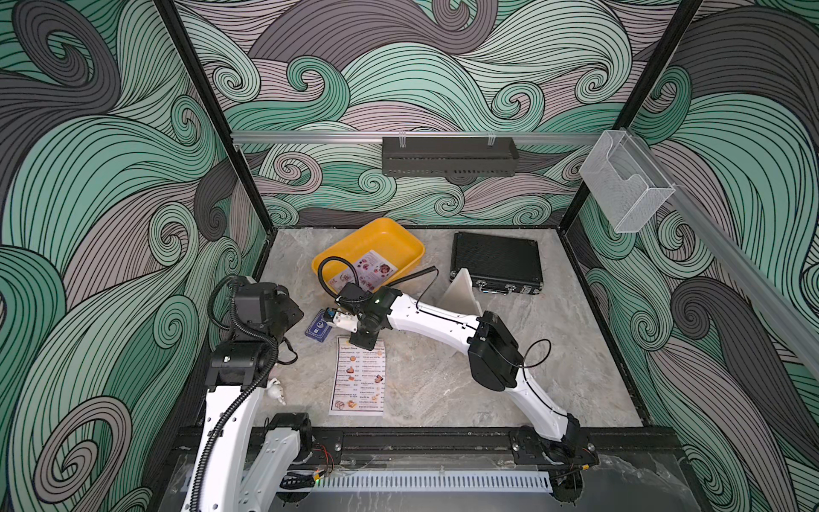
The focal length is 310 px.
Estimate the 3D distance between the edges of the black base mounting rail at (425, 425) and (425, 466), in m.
0.086
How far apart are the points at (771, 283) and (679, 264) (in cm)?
19.6
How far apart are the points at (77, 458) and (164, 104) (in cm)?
73.8
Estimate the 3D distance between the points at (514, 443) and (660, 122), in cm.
90.8
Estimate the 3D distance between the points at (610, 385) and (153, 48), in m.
1.415
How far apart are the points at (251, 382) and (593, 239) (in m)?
1.139
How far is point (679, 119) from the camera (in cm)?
76.3
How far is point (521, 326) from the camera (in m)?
0.966
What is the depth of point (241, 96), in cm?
89.0
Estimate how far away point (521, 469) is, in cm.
72.4
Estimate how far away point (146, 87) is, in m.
0.687
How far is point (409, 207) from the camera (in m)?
1.212
